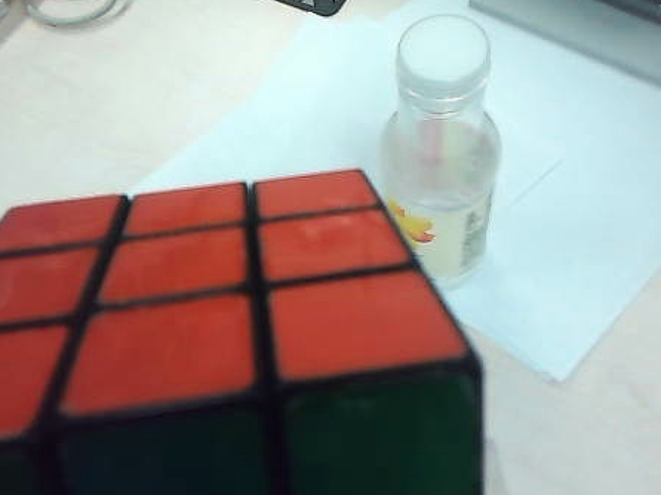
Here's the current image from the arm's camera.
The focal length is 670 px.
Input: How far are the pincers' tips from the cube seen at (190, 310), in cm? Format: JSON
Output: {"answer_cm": 3}
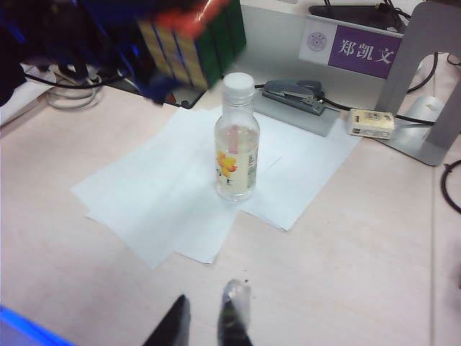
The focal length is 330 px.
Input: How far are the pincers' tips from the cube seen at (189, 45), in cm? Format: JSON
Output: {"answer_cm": 19}
